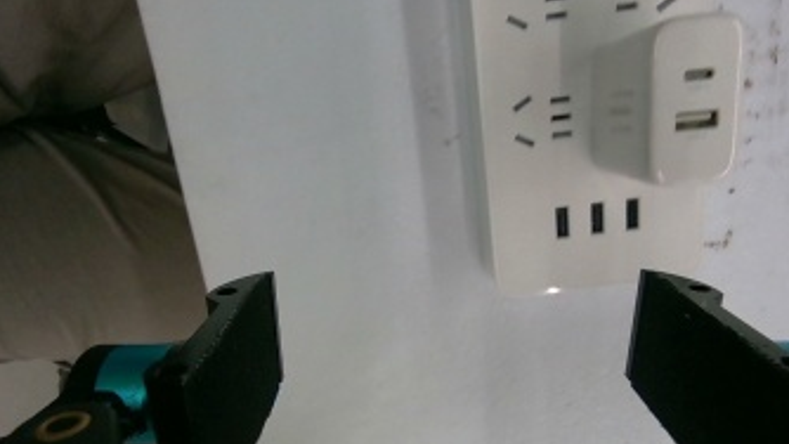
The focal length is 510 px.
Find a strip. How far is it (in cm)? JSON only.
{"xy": [544, 216], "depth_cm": 20.4}
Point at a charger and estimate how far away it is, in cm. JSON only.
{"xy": [667, 98], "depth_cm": 14.5}
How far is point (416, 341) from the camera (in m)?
0.252
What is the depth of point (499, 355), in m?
0.253
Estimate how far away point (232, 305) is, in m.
0.086
